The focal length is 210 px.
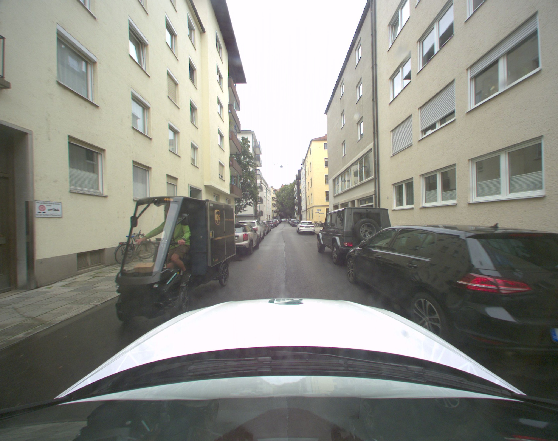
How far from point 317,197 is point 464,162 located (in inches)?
1332

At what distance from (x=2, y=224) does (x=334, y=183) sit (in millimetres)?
22786

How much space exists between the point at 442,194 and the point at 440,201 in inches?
10.3

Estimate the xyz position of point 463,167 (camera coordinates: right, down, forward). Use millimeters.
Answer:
(5735, -1626, 6617)

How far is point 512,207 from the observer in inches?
206

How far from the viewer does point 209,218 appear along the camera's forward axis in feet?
14.2

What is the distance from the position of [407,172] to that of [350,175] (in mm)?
8265

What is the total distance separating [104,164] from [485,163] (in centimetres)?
1225

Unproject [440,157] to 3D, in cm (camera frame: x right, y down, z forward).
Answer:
(571, -220, 758)

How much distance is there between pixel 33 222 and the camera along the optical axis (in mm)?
4814

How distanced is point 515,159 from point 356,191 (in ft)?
33.3

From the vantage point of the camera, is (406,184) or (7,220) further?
(406,184)

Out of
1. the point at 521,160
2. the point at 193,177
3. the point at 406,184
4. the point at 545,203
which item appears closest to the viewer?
the point at 545,203

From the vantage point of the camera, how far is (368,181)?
45.8ft

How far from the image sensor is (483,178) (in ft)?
21.2

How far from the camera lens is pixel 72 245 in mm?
5769

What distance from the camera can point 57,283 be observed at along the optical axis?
5.26 meters

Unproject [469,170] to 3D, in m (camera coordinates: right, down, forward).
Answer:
(5.77, -1.50, 6.47)

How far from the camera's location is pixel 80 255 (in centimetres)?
609

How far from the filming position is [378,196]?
12.2 metres

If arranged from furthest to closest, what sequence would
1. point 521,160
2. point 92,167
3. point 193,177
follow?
point 193,177 → point 92,167 → point 521,160

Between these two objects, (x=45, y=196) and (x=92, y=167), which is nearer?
(x=45, y=196)

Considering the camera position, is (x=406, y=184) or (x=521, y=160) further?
(x=406, y=184)
